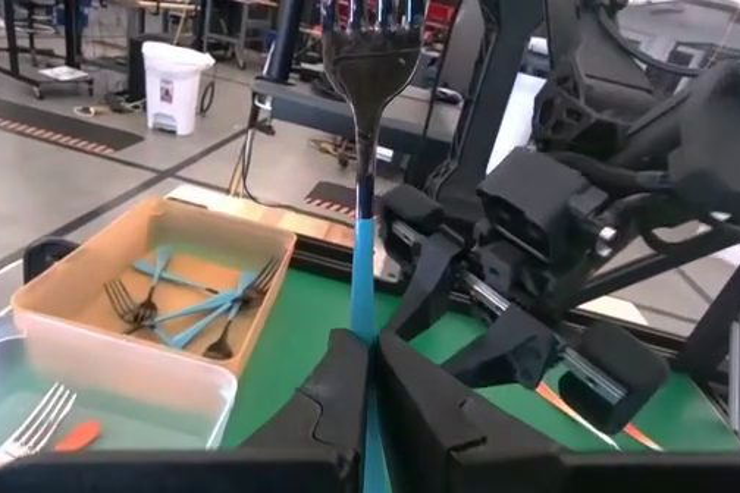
Input: Along the approach vector, what's the offset from the TCP to the tan bin at (x=88, y=294) in meters? Roughly is fine. Return JSON.
Output: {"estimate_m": 0.33}
Input: Is the tan bin at (x=88, y=294) to the gripper's left or to its right? Return JSON.
Output: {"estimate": "left"}
